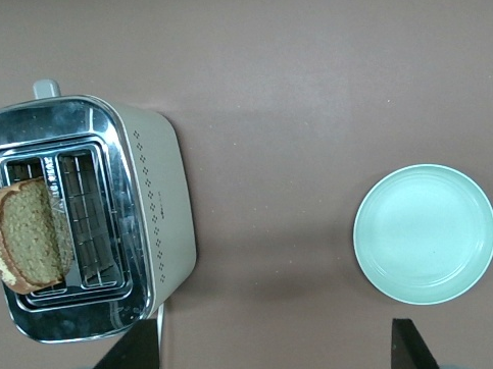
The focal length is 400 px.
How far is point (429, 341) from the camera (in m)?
0.581
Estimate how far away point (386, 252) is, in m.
0.566
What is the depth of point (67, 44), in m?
0.557
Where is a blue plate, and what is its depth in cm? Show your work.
Location: (426, 229)
Edge pixels: (425, 164), (425, 304)
Apparent size = 304 - 164 = 140 px
True size ~ 19.9 cm
Depth = focal length * true size / apparent size = 400 * 19.9 / 140 = 56.9 cm
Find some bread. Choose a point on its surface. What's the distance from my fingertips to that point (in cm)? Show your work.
Where the fingertips would meet: pixel (276, 326), depth ~ 16.4 cm
Bread: pixel (31, 255), depth ~ 36.8 cm
Ahead = object depth - fingertip depth = 36.8 - 16.4 = 20.4 cm
Right of the fingertips ~ -24.3 cm
Down from the fingertips ~ 1.1 cm
Straight-line distance = sqrt(ahead**2 + right**2 + down**2) = sqrt(20.4**2 + (-24.3)**2 + 1.1**2) = 31.7 cm
